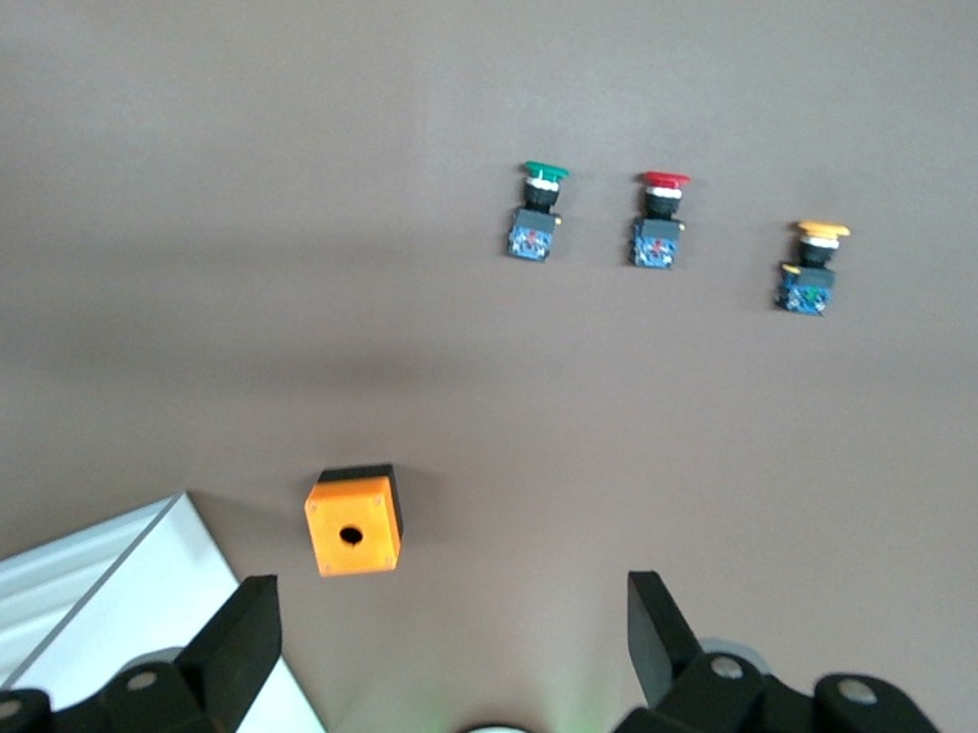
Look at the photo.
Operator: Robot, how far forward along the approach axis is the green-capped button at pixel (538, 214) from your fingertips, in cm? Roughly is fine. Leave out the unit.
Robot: 34
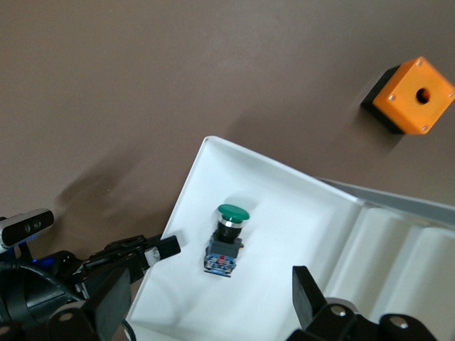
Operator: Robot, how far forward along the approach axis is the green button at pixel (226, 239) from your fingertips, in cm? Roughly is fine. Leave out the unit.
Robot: 15
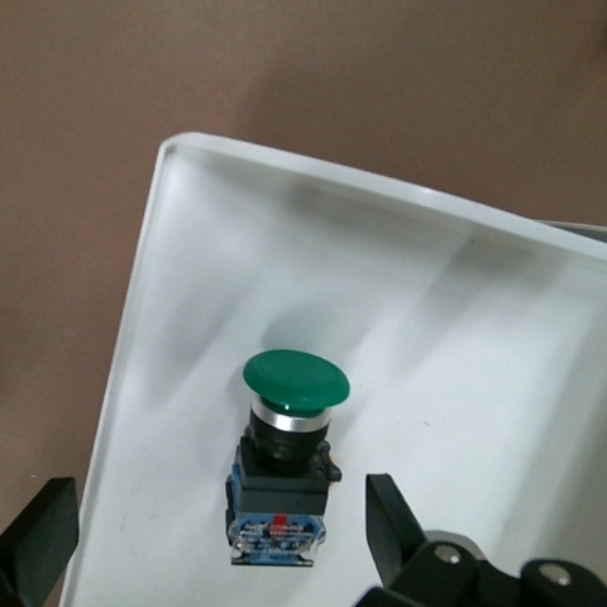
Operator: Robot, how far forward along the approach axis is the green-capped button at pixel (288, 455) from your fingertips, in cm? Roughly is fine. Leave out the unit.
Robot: 1
